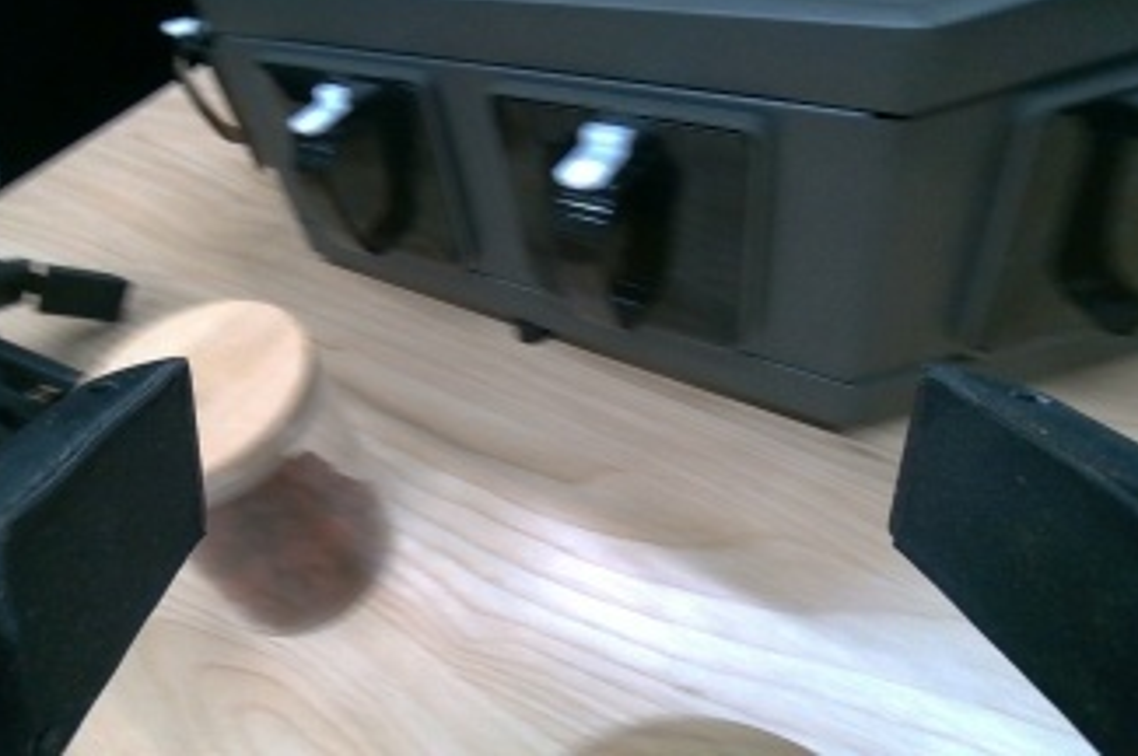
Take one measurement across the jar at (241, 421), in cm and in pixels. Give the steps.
Actual size ≈ 10.3 cm
Opposite edges: (193, 310), (328, 618)
Size in pixels = sqrt((328 - 193)^2 + (618 - 310)^2) = 336 px
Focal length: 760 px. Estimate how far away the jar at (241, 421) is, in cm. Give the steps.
Distance = focal length * actual size / size in pixels = 760 * 10.3 / 336 = 23.3 cm
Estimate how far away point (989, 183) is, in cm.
18.1
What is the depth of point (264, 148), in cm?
33.4
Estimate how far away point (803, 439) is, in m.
0.252
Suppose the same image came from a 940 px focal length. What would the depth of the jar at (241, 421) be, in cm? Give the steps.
Distance = focal length * actual size / size in pixels = 940 * 10.3 / 336 = 28.8 cm
